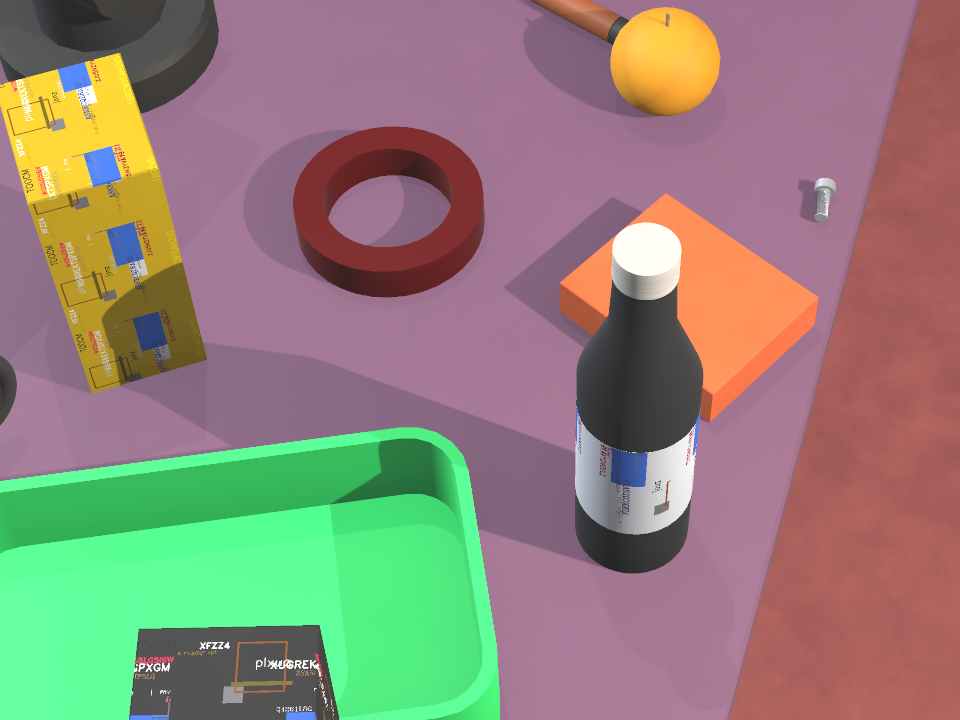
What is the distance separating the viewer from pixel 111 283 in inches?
40.46

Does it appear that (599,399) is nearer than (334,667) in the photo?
Yes

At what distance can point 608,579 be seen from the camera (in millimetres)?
1014

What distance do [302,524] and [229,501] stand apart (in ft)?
0.134

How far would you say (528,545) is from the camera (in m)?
1.027

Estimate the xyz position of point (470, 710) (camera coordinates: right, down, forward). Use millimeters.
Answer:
(-4, 165, 917)

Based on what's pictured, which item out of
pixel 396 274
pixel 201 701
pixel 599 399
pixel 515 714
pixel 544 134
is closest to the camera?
pixel 201 701

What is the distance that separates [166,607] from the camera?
39.75 inches

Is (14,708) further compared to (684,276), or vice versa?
(684,276)

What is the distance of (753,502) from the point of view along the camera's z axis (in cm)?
103.8

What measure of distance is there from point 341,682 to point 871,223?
1269 millimetres

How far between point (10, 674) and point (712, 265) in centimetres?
44.0

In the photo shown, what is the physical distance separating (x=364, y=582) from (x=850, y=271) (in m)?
1.169

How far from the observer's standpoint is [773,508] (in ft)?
3.398

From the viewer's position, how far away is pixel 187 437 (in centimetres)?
107.5

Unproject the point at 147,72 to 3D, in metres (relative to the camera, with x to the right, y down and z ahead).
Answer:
(-0.204, -0.176, 1.195)

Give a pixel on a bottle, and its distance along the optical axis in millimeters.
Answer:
(637,412), 900 millimeters

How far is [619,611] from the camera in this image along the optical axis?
100.3 cm

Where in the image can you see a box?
[103, 220]
